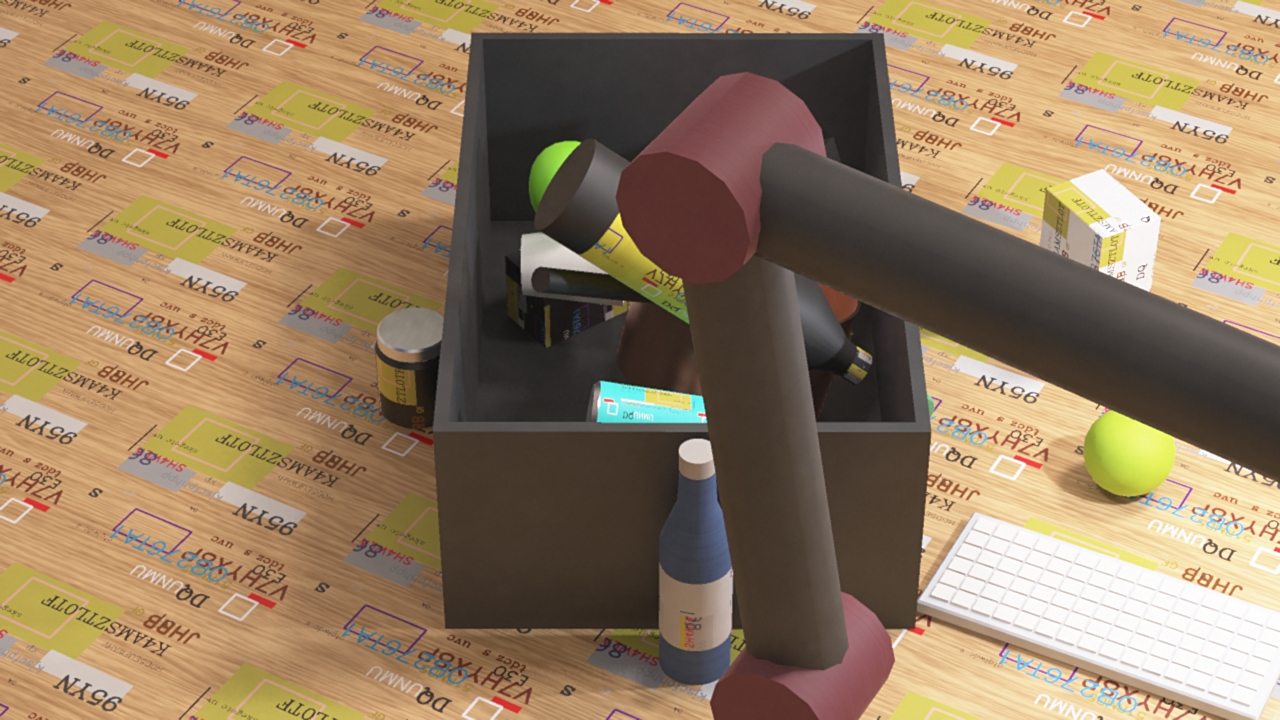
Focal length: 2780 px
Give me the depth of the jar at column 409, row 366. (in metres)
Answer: 2.52 meters
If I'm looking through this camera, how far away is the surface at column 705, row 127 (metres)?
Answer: 1.80 meters
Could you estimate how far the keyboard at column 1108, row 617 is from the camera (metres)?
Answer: 2.35 meters
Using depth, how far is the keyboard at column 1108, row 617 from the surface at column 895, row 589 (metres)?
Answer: 0.18 meters
